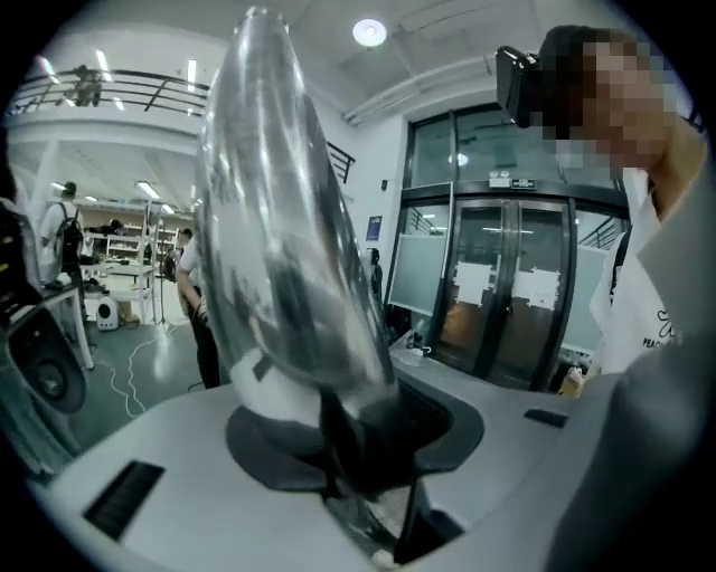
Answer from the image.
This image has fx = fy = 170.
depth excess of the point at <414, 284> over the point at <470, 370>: 0.76m.
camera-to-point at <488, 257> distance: 1.96m.
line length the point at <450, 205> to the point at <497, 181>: 0.77m.
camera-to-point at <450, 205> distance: 2.26m.
